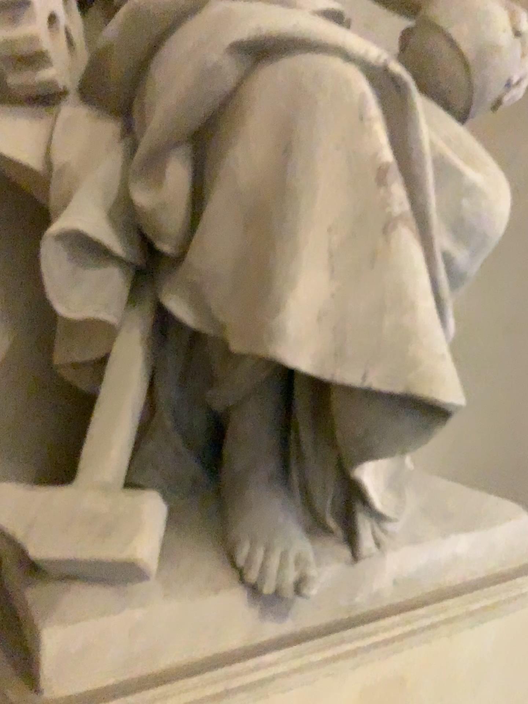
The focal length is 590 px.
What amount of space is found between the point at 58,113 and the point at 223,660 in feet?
4.34

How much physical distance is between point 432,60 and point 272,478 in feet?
3.78

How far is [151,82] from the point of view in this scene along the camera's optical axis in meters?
1.36

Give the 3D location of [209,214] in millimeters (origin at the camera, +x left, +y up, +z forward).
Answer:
(109, 262, 1151)

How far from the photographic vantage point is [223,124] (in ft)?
3.72

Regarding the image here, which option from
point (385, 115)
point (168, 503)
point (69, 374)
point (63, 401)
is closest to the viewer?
point (385, 115)

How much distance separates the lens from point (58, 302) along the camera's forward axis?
1335 mm

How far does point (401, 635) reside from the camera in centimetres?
138

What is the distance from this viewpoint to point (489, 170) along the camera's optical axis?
4.72 ft

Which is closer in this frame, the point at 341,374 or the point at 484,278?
the point at 341,374

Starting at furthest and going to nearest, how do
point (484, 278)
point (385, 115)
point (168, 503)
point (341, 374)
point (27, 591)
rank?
point (484, 278)
point (168, 503)
point (27, 591)
point (385, 115)
point (341, 374)

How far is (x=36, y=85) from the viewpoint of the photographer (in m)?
1.44

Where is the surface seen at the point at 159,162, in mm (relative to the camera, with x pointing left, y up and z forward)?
(217, 386, 1224)

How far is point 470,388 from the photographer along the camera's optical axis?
8.61 feet

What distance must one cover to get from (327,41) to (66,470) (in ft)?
5.11

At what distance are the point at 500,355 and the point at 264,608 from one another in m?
1.75

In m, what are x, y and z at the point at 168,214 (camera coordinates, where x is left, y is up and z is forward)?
(0.21, 0.29, 1.27)

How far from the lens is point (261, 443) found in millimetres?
1382

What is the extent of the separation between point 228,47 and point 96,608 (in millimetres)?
1060

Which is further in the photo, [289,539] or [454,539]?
[454,539]

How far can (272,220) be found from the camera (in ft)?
3.35

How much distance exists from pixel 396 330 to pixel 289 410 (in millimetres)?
490

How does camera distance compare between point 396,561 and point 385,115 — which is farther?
point 396,561
